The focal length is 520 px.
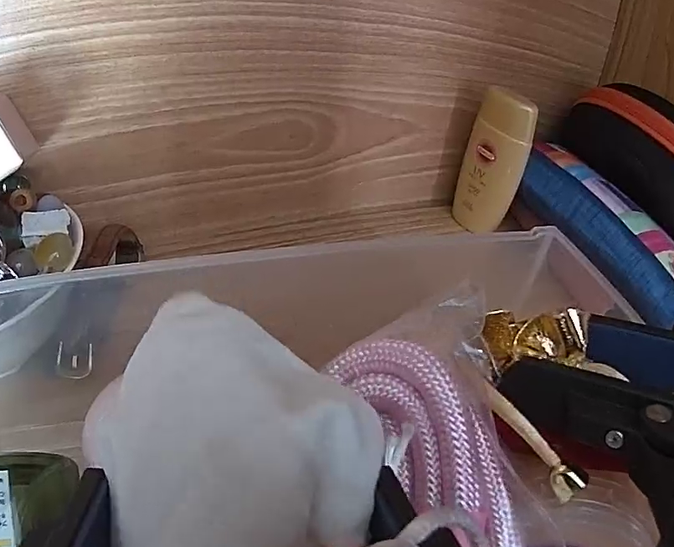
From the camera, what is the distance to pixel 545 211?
13.05 inches

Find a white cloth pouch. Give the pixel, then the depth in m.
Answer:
(231,477), 0.094 m

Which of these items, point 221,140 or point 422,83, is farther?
point 422,83

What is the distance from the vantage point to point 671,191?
291 mm

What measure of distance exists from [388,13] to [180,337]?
24.0cm

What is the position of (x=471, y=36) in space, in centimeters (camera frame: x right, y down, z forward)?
(9.5, -16.0, 31.5)

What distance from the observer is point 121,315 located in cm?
16.2

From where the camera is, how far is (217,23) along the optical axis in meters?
0.235

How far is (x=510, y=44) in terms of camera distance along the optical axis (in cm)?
33.2

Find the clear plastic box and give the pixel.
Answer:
[240, 263]

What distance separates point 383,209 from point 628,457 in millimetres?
275

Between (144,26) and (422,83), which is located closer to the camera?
(144,26)

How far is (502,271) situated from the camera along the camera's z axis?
22.4cm

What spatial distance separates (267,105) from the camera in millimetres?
276

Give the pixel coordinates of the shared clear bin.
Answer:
(408, 259)

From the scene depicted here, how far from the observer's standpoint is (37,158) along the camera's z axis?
22.2 centimetres

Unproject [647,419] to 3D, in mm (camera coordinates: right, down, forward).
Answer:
(74, 30, 101)

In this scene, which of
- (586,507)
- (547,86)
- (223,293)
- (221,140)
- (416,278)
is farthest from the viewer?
(547,86)

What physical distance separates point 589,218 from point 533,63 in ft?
0.436
